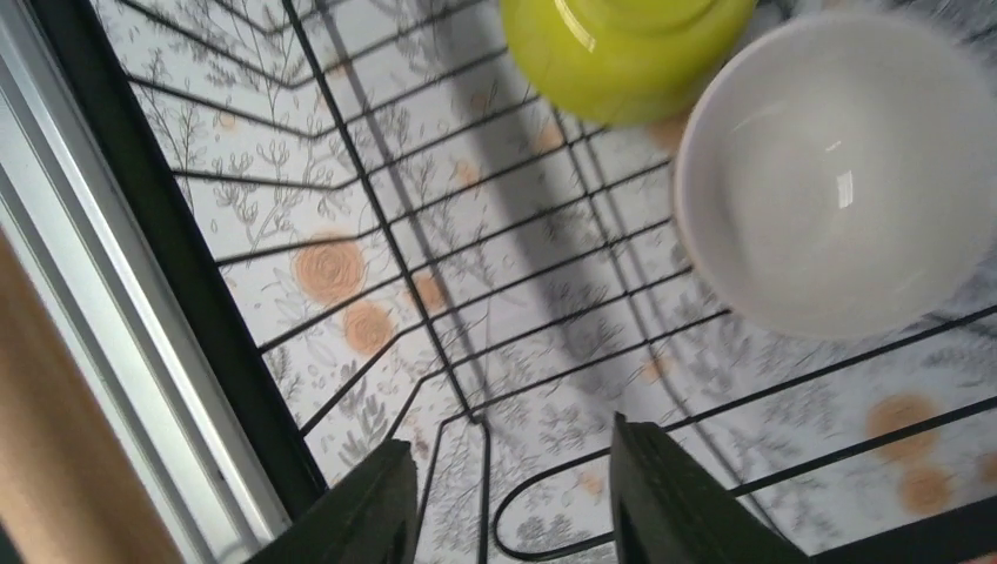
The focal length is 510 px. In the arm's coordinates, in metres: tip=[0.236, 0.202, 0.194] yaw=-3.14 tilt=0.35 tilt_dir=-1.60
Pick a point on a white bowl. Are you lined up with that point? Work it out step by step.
White bowl: at (836, 170)
Spot straight below the gripper: (511, 317)
Offset right in the image ≈ 0.147 m
Offset up in the image ≈ 0.072 m
Image right, in the arm's axes = (cos(yaw), sin(yaw)) = (cos(-3.14), sin(-3.14)) = (-1.000, -0.002)
Image up, in the arm's axes = (-sin(yaw), cos(yaw)) = (0.002, -1.000)
Move = offset right · image right + offset up · image up = 0.147 · (-1.000, -0.002) + 0.072 · (0.002, -1.000) = (-0.147, -0.072) m
New position = tip + move = (0.236, 0.202) + (-0.147, -0.072) = (0.089, 0.130) m
Distance to move = √((-0.147)² + (-0.072)²) = 0.164 m
Lined up (within 0.02 m)? 0.164 ≥ 0.02, so no
